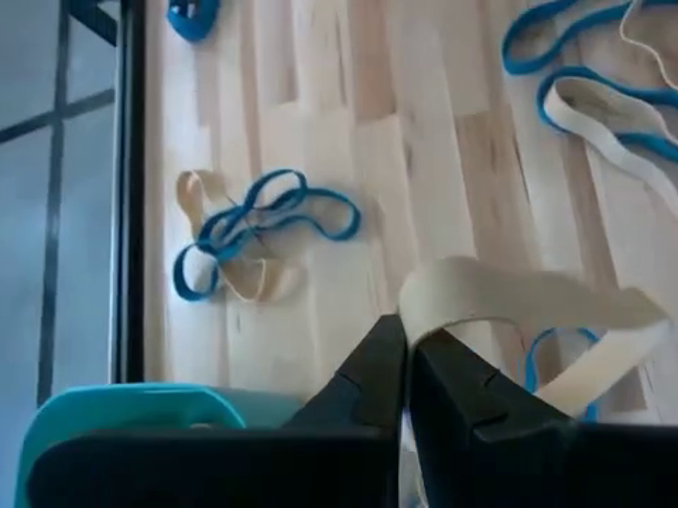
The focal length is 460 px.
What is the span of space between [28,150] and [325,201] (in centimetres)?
221.8

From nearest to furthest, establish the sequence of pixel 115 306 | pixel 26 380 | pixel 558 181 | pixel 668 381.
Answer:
pixel 668 381, pixel 558 181, pixel 115 306, pixel 26 380

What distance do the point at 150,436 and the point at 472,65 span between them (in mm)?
386

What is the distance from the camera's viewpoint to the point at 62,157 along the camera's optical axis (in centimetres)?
198.4

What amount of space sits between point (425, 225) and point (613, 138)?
141 millimetres

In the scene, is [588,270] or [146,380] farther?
[146,380]

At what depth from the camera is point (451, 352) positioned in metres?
0.082

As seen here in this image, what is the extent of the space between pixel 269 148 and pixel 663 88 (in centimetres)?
31.5

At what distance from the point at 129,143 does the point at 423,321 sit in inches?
18.83

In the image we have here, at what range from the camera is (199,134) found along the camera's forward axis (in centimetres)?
46.7

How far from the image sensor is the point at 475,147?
348mm

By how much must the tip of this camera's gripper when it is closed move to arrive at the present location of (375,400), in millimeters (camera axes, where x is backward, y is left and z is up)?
(44, 11, -1)

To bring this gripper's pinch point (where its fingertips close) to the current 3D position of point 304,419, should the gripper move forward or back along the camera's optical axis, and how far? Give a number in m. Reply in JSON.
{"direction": "back", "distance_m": 0.048}

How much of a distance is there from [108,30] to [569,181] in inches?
22.25

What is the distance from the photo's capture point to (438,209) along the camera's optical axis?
35.1cm

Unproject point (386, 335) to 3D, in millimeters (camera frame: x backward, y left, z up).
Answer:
(-92, -10, -16)

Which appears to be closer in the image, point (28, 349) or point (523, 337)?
point (523, 337)

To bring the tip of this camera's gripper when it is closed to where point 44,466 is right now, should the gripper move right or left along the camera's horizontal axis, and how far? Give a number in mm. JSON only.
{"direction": "left", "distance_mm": 39}

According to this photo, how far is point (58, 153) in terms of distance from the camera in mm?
2004

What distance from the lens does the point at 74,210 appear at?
74.16 inches

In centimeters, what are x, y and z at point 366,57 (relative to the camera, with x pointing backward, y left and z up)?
(-40.5, -2.5, 17.4)

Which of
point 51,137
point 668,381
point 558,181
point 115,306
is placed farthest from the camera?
point 51,137

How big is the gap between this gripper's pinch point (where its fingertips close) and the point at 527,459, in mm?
65

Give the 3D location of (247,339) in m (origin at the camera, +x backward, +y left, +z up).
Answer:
(-0.398, 0.078, -0.073)

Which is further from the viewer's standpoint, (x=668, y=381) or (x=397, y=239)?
(x=397, y=239)

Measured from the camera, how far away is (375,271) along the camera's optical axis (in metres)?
0.362

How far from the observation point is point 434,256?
34.5cm
